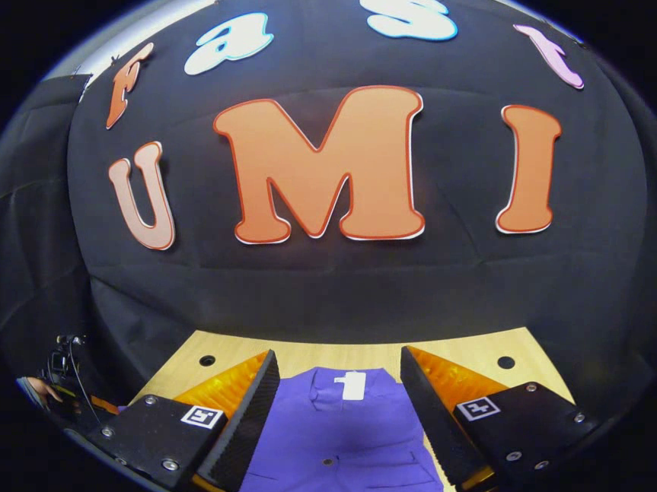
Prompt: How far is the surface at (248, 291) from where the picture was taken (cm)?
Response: About 56.2 centimetres

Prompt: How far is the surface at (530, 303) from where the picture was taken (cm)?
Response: About 48.8 centimetres

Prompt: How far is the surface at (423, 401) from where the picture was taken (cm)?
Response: About 9.0 centimetres

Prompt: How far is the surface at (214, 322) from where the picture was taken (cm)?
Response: About 66.0 centimetres

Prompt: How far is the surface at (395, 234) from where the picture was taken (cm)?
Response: About 42.6 centimetres

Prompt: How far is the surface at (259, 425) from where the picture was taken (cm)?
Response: About 8.6 centimetres

